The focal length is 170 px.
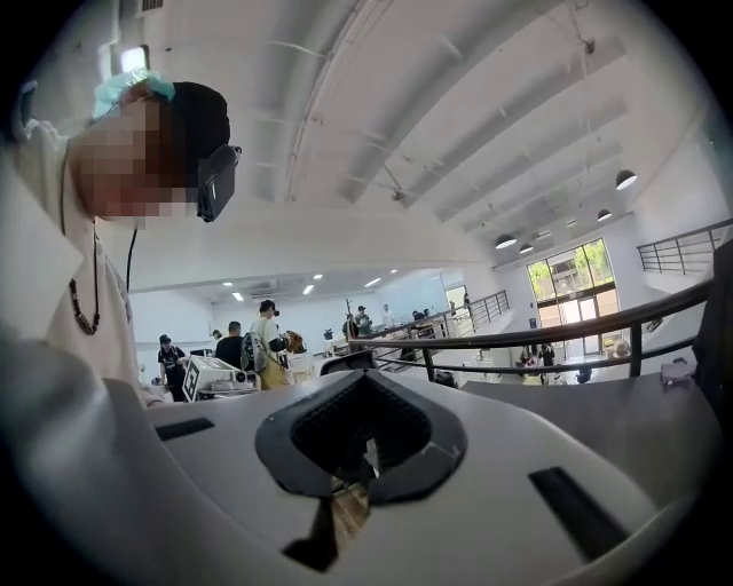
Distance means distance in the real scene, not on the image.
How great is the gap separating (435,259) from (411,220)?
3.845 ft

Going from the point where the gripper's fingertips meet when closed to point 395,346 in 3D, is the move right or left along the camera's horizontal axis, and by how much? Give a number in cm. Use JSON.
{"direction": "right", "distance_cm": 30.1}

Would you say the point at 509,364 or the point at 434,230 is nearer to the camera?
the point at 434,230

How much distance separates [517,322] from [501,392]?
6988mm

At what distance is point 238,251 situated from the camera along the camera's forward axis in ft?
7.367

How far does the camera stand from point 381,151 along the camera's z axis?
7.390 feet

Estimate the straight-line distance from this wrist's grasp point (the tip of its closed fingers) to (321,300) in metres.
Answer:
6.795

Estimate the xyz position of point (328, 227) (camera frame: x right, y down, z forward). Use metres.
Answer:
(-0.718, -1.138, 3.015)

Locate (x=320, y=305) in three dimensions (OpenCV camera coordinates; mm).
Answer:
(-1852, 603, 6610)

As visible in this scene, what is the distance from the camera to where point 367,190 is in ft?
10.246

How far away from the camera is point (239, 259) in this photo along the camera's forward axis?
223.3cm

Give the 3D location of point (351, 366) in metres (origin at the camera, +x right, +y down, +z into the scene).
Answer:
(-0.083, 0.389, 0.826)

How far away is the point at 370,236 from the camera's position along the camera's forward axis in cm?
342.9

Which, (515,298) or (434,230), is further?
(515,298)

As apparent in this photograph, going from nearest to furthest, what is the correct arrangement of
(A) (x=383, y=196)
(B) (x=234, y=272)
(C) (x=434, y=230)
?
(B) (x=234, y=272), (A) (x=383, y=196), (C) (x=434, y=230)

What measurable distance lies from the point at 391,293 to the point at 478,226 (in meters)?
3.893

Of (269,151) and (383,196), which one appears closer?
(269,151)

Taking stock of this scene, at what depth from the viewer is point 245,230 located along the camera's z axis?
7.662 ft

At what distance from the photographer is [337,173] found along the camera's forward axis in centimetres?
255.7

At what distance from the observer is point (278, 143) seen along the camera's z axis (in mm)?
1626

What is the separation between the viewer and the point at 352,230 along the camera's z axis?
10.637 feet

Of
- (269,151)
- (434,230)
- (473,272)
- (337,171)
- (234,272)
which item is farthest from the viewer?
(473,272)

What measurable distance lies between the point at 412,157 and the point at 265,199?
266.0 centimetres

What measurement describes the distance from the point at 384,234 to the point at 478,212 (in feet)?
10.692

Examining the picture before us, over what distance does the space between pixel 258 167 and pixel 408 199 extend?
3191 millimetres

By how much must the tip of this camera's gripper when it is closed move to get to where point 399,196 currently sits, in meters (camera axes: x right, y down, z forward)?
(0.461, -1.399, 2.197)

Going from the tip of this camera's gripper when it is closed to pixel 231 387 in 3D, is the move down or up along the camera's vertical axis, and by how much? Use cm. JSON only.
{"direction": "down", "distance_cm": 9.9}
